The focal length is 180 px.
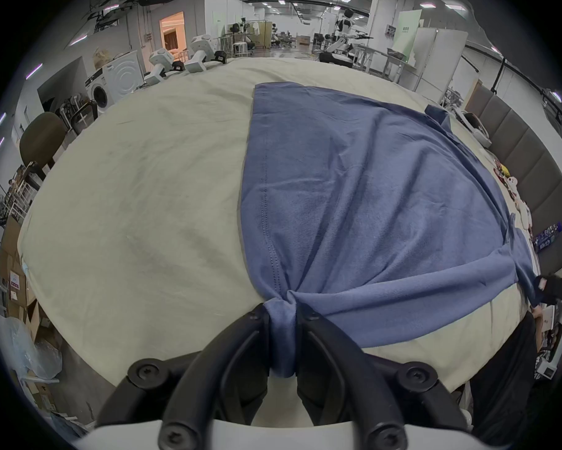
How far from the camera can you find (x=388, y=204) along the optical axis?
0.158 meters

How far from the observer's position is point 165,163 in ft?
0.550

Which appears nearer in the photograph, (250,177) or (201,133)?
(250,177)

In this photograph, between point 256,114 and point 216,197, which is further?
point 256,114

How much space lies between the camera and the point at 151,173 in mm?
160

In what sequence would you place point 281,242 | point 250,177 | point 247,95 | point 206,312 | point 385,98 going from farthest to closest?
point 385,98
point 247,95
point 250,177
point 281,242
point 206,312

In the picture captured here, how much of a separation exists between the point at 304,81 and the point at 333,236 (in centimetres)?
42.2

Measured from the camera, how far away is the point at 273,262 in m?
0.125

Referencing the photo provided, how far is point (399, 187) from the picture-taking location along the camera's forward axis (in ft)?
0.555

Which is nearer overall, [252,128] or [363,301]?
[363,301]

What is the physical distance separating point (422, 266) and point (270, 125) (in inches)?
9.37

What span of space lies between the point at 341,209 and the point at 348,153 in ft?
0.265

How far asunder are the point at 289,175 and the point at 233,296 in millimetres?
117

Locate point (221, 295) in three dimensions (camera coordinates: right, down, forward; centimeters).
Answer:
(-4.1, 4.7, 10.8)

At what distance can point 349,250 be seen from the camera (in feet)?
0.463

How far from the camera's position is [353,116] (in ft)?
0.803

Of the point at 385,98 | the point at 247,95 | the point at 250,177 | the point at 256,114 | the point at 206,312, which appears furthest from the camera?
the point at 385,98

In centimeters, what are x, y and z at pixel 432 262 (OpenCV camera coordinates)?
(15.3, 3.7, 13.0)

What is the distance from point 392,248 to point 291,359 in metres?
0.129

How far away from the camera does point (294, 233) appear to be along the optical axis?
0.138 metres

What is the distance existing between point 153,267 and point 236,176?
0.107 m

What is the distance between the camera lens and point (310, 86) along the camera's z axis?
0.304 m

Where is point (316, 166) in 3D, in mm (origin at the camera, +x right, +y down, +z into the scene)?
(37, -61, 173)
